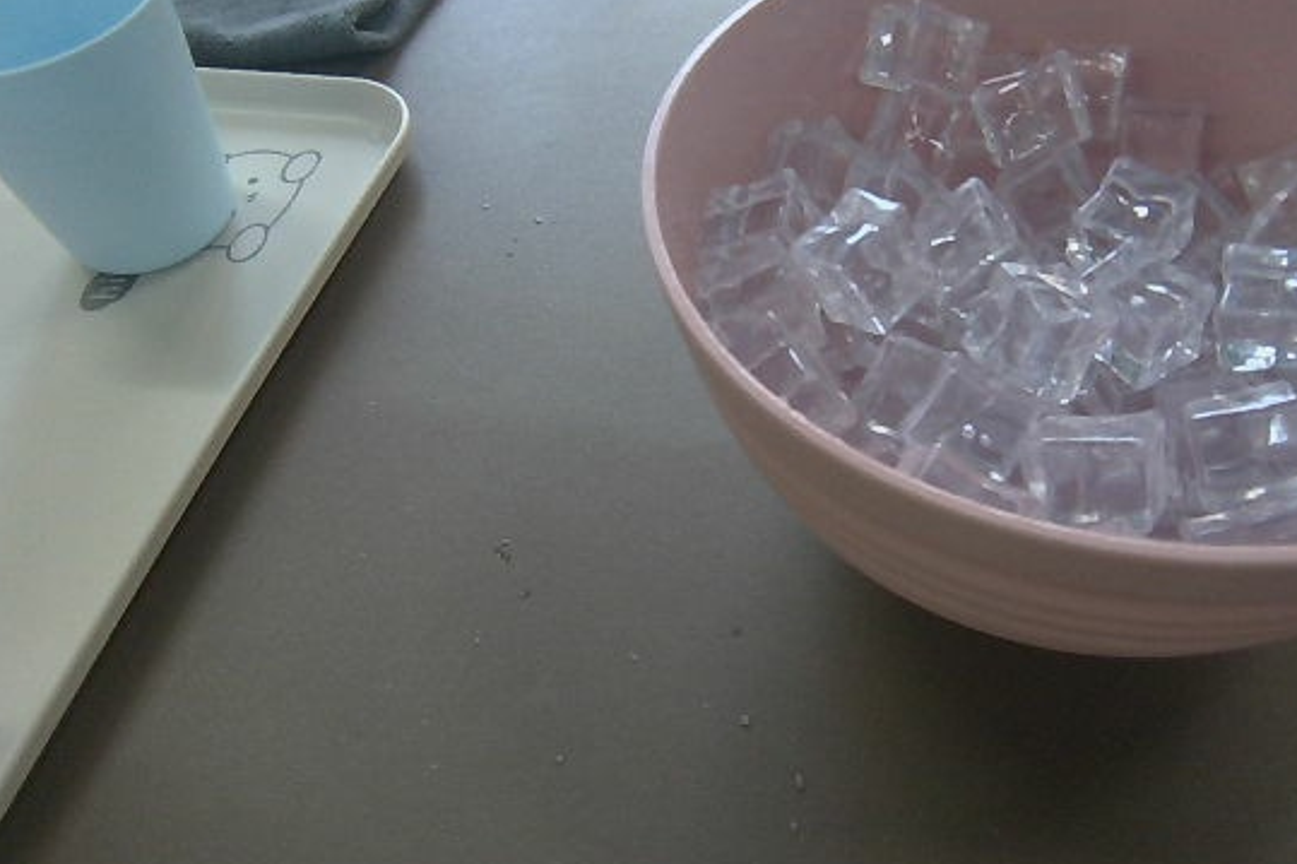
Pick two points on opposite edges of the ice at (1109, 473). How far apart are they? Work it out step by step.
True size ≈ 2.7 cm
Edge pixels: (1026, 475), (1168, 472)
Apparent size = √((1168 - 1026)² + (475 - 472)²) = 142 px
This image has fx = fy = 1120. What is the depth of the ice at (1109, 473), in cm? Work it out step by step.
Distance from the camera = focal length · true size / apparent size = 1120 · 2.7 / 142 = 21.3 cm
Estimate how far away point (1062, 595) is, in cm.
18.4
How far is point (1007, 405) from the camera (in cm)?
22.6
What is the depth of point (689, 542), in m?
0.293
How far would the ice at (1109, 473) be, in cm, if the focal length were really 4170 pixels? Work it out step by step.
Distance from the camera = focal length · true size / apparent size = 4170 · 2.7 / 142 = 79.3 cm
